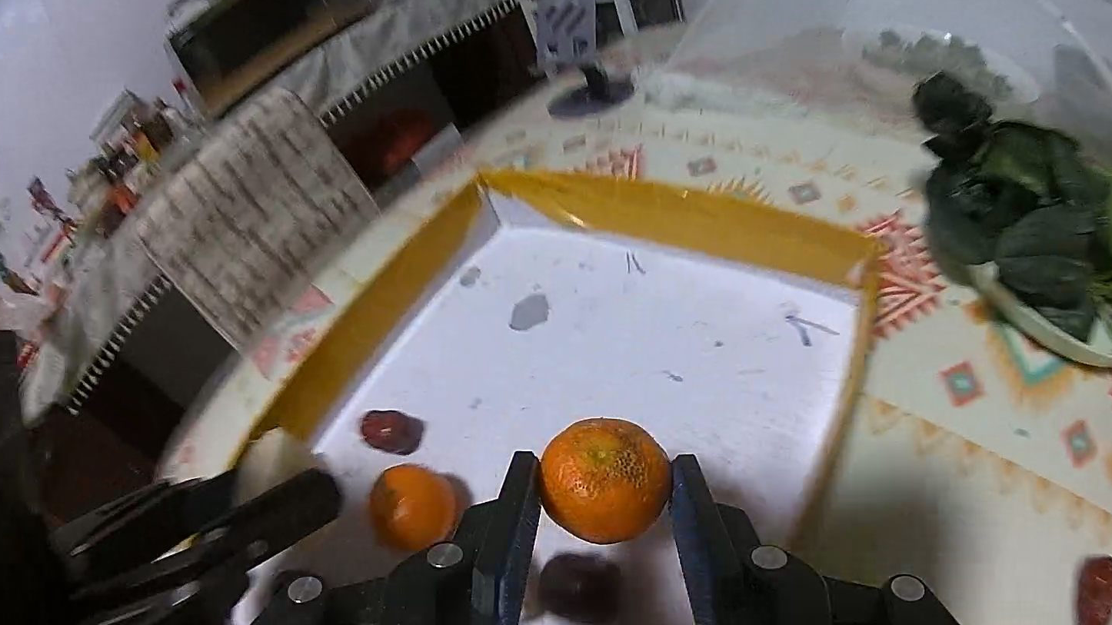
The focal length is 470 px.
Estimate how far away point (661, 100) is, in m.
0.352
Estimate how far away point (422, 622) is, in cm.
6.0
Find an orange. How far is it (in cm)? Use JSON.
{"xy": [604, 479], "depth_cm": 10.5}
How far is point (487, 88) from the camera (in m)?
1.545
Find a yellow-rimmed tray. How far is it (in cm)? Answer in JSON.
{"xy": [668, 217], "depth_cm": 22.4}
